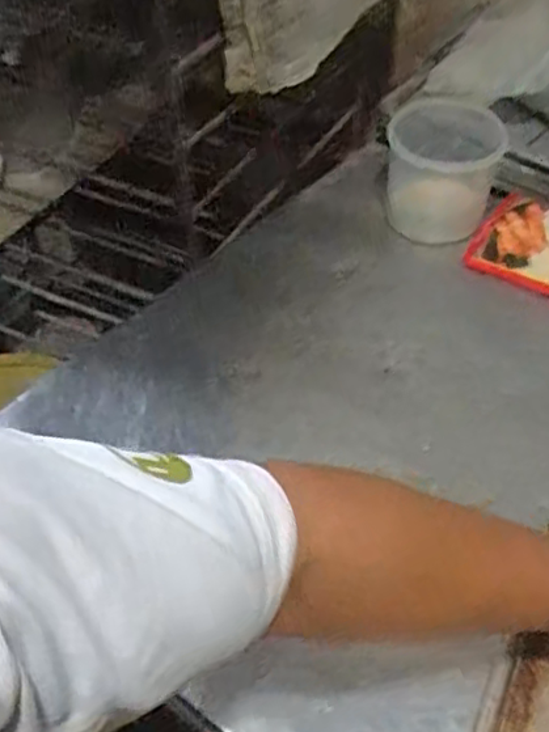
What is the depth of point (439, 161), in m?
0.806
